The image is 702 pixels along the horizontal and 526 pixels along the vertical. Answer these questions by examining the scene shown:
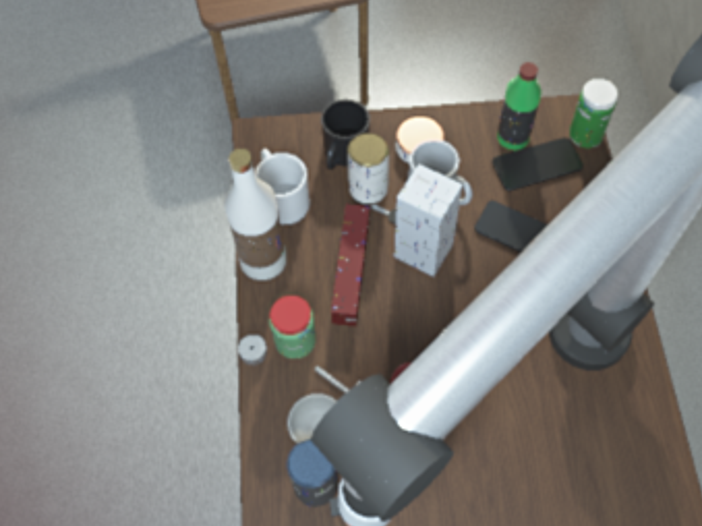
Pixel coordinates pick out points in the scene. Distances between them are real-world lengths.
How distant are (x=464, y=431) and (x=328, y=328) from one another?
271 mm

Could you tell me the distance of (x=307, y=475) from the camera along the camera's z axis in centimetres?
122.8

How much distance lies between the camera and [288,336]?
1356 mm

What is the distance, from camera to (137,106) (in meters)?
2.674

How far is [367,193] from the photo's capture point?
5.012ft

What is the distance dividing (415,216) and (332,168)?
250 millimetres

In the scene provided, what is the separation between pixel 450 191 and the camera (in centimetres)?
134.6

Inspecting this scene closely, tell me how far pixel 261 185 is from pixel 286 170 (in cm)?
22.9

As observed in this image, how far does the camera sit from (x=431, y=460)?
0.868m

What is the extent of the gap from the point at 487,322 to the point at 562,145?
794mm

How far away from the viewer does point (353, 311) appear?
4.649 ft

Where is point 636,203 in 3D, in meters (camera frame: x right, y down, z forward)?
(0.287, -0.059, 0.893)

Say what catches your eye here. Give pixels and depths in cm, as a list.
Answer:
- box (351, 266): 145.3 cm
- mug (284, 181): 157.3 cm
- can (311, 475): 122.7 cm
- phone (508, 226): 152.5 cm

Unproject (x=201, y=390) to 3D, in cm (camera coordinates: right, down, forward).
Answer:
(-36.6, 31.3, 227.1)

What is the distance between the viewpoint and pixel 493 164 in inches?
62.37
